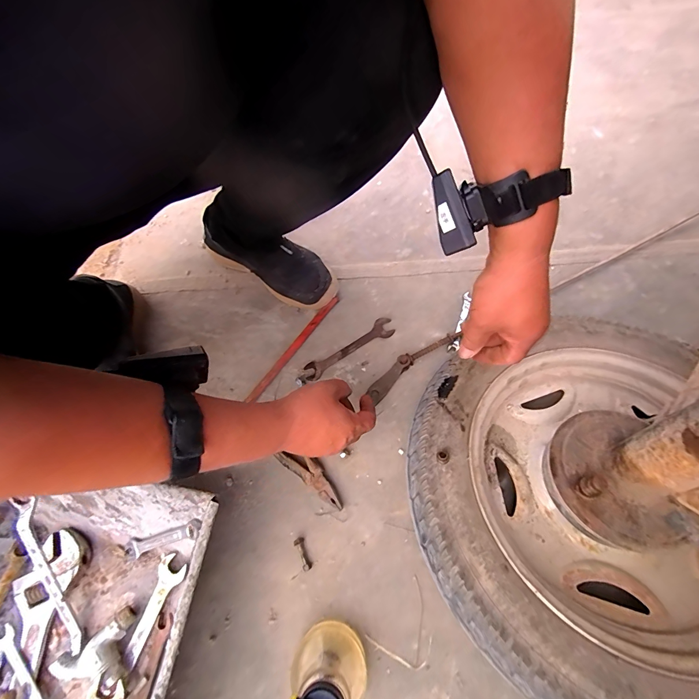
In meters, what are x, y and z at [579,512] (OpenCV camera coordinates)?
(0.234, 0.167, 0.349)

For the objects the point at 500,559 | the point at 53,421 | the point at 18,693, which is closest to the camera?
the point at 53,421

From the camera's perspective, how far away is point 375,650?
0.390 m

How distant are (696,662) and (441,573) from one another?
0.213 m

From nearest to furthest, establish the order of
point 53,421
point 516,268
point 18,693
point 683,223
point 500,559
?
point 53,421, point 516,268, point 500,559, point 18,693, point 683,223

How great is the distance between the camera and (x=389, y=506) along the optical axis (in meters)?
0.450

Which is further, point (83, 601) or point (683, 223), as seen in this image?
point (683, 223)

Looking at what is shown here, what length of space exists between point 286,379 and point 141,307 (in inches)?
12.14

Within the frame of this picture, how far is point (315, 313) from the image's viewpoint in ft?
1.945

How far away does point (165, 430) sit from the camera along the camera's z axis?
0.244m

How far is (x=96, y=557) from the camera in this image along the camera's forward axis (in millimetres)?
431

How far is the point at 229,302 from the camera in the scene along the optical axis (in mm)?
599

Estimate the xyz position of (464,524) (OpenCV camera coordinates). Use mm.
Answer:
(116, 177, 347)

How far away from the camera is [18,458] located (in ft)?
0.606

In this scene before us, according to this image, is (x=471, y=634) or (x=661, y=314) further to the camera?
(x=661, y=314)

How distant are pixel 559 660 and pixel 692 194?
32.51 inches

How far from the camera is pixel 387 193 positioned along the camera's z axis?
71.5 cm

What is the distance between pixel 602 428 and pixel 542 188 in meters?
0.289

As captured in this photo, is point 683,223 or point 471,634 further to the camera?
point 683,223

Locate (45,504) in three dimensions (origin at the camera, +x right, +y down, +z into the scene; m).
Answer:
(-0.369, 0.187, 0.415)

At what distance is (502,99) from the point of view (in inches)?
9.32

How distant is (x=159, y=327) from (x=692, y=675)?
75.1 centimetres

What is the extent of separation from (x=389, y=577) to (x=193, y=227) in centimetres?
68.0
